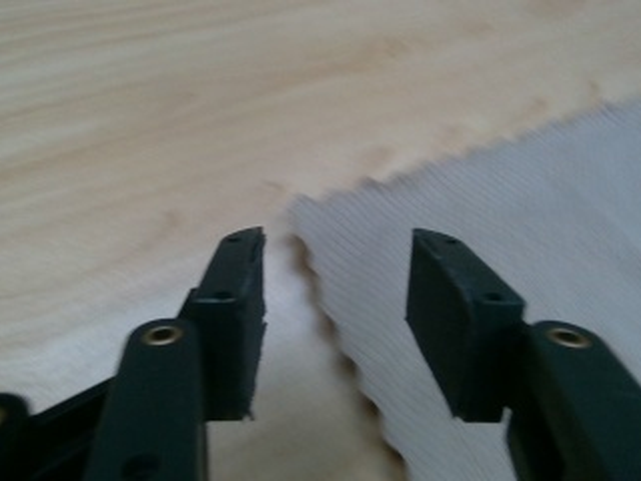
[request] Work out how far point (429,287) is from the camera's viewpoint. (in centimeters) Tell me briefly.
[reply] Looks like 9.1 centimetres.
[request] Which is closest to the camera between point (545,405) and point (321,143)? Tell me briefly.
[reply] Point (545,405).
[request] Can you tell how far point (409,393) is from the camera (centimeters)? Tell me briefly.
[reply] Roughly 13.8 centimetres.
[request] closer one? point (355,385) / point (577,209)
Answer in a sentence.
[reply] That's point (355,385).
